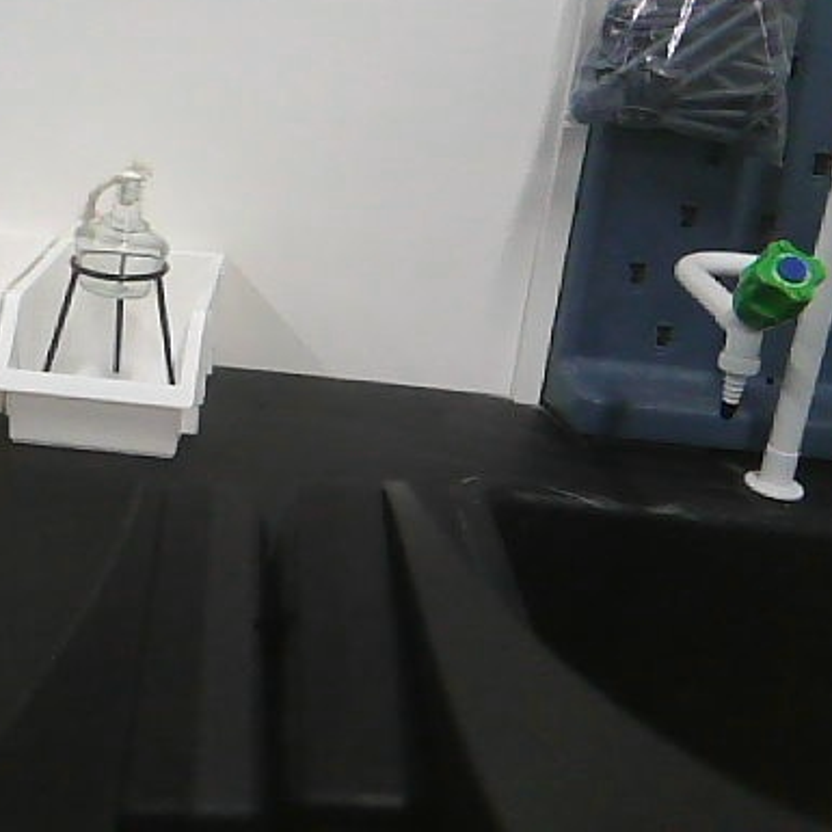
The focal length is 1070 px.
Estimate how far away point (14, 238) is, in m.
0.99
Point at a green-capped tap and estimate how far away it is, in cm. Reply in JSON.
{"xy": [783, 279], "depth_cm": 64.0}
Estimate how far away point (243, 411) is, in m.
0.93
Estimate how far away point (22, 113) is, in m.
0.97
